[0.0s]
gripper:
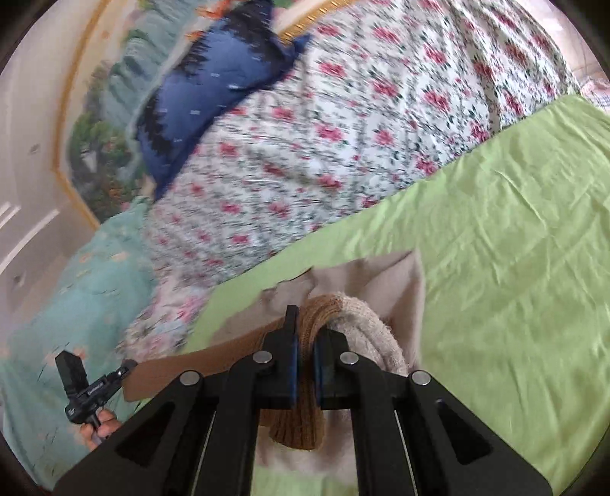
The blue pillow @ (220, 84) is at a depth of 15.6 inches.
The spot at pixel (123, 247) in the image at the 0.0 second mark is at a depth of 27.0 inches.
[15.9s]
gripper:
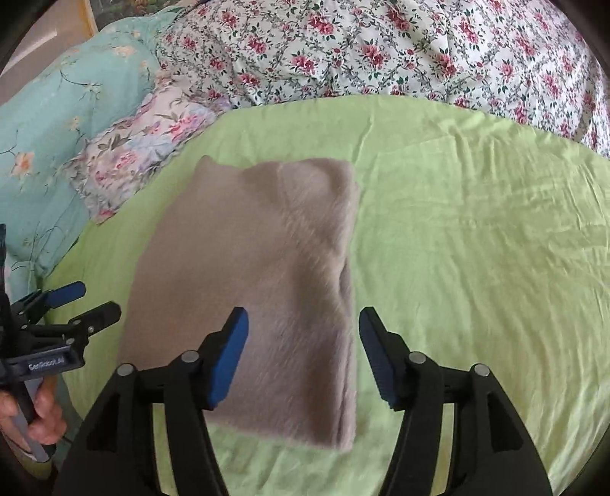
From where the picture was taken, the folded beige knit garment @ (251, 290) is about 6.5 inches away.
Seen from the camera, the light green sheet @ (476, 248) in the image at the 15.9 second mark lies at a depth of 7.6 inches.
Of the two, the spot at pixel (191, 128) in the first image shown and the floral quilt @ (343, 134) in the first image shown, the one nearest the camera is the floral quilt @ (343, 134) in the first image shown.
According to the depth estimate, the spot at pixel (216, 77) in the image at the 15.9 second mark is 17.7 inches from the camera.
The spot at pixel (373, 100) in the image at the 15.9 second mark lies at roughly 14.5 inches from the camera.
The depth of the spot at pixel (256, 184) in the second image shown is 9.8 inches.
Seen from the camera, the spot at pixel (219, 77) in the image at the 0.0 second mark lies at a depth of 15.4 inches.
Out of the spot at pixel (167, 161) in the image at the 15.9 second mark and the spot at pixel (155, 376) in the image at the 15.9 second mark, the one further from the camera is the spot at pixel (167, 161) in the image at the 15.9 second mark.
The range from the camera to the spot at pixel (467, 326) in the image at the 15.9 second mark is 6.1 inches.
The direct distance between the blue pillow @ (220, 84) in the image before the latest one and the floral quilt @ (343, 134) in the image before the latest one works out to 11.7 inches.
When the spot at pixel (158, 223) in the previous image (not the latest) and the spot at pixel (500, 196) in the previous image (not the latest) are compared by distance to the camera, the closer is the spot at pixel (500, 196) in the previous image (not the latest).
